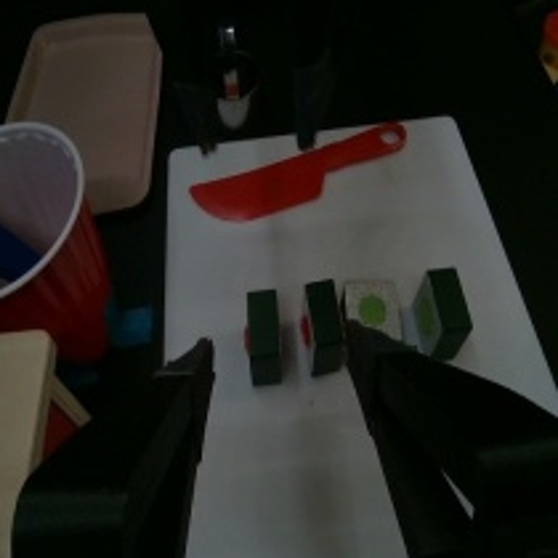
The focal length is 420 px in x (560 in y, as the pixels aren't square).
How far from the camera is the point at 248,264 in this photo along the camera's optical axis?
13.32 inches

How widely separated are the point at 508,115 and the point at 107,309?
1.291 ft

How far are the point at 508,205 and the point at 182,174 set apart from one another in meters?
0.291

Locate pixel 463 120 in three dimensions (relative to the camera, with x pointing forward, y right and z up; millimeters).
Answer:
(410, 181, 116)

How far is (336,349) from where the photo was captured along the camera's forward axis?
271 mm

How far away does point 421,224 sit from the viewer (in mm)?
355

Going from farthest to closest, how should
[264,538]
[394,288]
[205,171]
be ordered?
1. [205,171]
2. [394,288]
3. [264,538]

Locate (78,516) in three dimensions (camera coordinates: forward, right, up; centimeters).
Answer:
(6.8, -3.4, -3.0)

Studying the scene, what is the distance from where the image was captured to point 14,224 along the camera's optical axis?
279 mm

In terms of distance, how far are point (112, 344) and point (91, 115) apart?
0.198m

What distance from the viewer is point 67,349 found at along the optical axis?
0.865 feet

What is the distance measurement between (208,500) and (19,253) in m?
0.168

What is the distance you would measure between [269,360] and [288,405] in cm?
3.5

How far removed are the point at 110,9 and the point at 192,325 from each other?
0.343 meters

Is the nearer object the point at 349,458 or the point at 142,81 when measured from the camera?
the point at 349,458

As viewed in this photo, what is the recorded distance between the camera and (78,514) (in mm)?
68

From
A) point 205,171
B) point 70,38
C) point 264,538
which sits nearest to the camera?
point 264,538

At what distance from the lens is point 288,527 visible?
10.16 inches

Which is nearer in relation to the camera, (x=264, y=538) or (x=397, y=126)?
(x=264, y=538)

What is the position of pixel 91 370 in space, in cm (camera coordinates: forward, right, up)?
(29.8, -13.6, -5.0)

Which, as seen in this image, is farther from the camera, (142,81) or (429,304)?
(142,81)

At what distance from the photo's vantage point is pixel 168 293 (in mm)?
327

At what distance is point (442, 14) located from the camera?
0.482 meters
